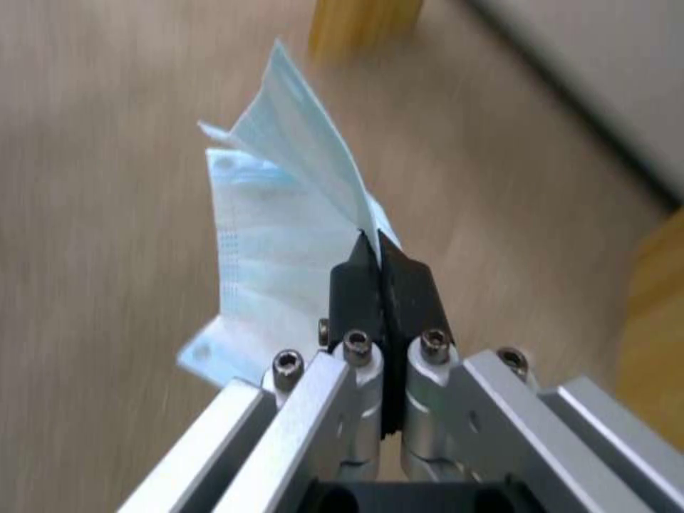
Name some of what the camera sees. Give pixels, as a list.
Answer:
- mask (277, 234)

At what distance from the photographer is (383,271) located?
0.123 meters

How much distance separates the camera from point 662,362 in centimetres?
45.7

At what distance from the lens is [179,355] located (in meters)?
0.332

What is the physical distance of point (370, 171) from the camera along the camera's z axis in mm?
546

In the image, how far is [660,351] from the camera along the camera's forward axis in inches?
18.49

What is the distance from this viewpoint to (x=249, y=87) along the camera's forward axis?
529 millimetres
